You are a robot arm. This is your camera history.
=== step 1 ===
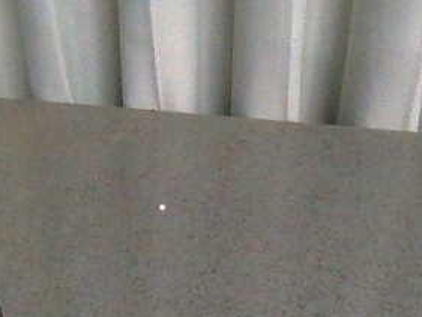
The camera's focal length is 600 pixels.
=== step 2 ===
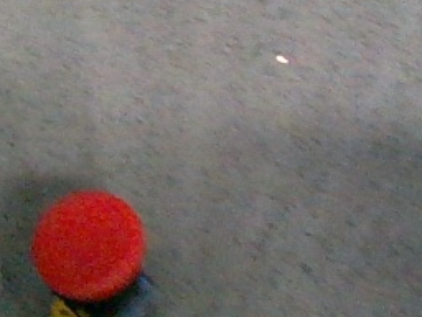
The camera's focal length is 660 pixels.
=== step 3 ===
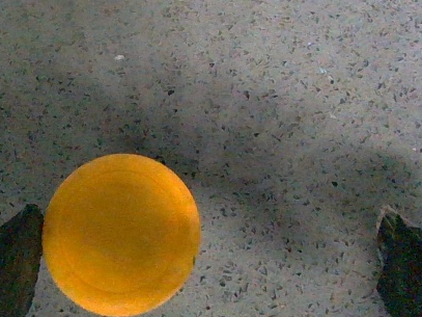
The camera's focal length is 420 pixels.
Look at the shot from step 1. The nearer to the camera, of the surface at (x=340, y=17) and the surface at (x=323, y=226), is the surface at (x=323, y=226).
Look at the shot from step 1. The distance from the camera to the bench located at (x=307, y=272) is 0.477 meters.
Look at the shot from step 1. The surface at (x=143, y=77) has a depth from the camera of 0.694 meters.
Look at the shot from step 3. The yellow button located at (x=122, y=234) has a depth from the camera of 0.095 meters.
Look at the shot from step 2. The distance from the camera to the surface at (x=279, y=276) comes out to 0.289 meters.
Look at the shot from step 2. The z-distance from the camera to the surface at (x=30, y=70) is 0.340 meters.
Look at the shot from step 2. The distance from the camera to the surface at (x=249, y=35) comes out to 0.360 meters.
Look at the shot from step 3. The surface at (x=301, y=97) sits 0.193 meters from the camera.
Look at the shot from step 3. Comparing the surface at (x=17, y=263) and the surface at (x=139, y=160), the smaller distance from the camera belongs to the surface at (x=17, y=263).
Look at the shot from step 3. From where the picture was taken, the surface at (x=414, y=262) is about 0.093 meters away.
